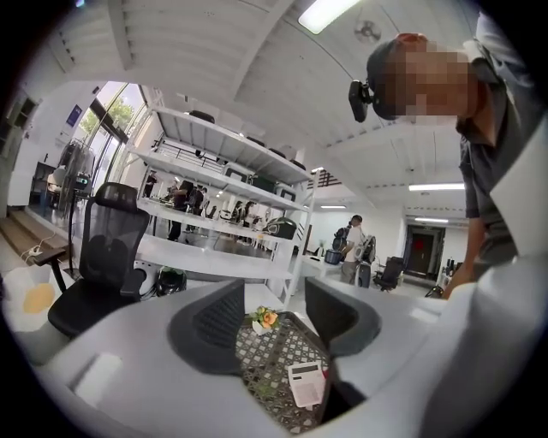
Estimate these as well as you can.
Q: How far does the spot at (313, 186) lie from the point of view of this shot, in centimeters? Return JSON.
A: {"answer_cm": 159.8}
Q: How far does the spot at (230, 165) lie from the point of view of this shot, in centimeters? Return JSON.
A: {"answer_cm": 124.7}
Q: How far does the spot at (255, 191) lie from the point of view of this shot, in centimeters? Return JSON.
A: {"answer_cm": 117.2}
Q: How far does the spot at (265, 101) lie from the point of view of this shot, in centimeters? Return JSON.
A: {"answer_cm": 155.6}
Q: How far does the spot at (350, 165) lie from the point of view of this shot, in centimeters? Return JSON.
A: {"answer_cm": 262.7}
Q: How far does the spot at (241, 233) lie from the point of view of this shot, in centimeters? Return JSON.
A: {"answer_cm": 115.4}
